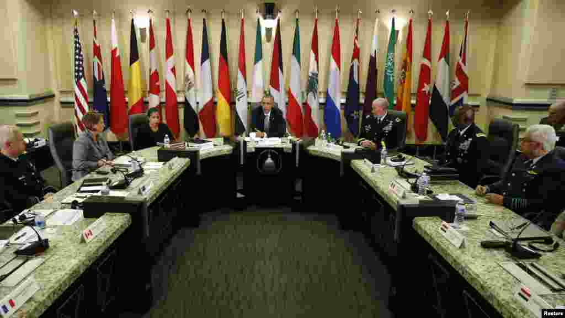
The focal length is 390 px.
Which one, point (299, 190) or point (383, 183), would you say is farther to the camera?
point (299, 190)

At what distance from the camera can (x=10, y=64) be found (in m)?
5.43

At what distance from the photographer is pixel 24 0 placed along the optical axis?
5379mm

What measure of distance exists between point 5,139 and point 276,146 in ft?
8.38

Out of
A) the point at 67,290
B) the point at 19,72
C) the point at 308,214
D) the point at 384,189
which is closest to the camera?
the point at 67,290

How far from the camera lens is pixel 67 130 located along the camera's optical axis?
382 cm

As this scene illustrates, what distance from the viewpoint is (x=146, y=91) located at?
6.19 metres

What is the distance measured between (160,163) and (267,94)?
2558mm

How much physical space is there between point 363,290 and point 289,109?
357 cm

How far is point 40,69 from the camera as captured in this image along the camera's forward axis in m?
5.85

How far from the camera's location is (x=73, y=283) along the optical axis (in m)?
1.98

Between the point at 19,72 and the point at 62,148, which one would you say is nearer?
the point at 62,148

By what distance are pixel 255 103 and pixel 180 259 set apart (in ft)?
8.38

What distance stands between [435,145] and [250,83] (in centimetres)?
317

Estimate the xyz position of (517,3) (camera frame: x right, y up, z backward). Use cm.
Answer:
(330, 218, -550)

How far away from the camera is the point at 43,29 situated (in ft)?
19.4

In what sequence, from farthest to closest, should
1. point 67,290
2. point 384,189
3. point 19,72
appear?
point 19,72, point 384,189, point 67,290

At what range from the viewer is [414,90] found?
623 cm

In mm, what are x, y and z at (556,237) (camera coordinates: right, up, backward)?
(1509, -433, -2154)

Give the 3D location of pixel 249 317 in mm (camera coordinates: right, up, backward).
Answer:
(-225, -1085, -2676)

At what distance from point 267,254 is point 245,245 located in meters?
0.29

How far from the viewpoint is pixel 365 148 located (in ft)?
13.6
